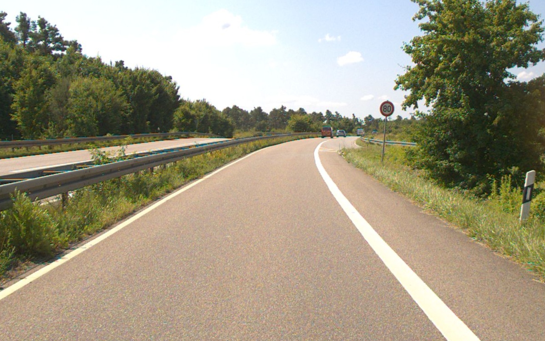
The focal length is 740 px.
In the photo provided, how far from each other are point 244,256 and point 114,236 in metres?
2.32

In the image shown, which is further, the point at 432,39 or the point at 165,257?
the point at 432,39

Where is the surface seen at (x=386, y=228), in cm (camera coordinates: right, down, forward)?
(179, 86, 1154)

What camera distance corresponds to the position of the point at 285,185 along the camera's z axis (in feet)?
64.7

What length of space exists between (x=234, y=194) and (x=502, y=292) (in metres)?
10.4

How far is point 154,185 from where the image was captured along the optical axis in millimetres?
16957

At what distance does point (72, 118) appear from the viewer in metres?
65.8

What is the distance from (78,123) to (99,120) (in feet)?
16.2

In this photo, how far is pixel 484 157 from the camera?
21.7 metres

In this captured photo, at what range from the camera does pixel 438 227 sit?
11.9 metres

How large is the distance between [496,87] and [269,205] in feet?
29.8

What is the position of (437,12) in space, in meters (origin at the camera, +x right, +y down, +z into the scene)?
(5.07, -4.64, 22.44)

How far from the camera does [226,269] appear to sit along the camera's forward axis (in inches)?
315

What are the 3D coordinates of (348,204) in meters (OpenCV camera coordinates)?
(1.57, 0.66, 15.28)

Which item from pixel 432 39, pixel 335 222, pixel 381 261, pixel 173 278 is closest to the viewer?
pixel 173 278

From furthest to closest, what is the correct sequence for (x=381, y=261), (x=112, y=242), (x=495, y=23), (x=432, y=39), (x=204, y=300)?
(x=432, y=39), (x=495, y=23), (x=112, y=242), (x=381, y=261), (x=204, y=300)

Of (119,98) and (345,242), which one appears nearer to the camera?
(345,242)

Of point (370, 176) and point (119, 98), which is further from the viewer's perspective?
point (119, 98)

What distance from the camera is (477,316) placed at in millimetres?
6250

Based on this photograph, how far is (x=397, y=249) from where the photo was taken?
31.4ft

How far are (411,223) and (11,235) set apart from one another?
21.0 feet

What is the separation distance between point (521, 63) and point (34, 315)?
18.3 metres

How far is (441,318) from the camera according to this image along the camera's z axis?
6064 mm
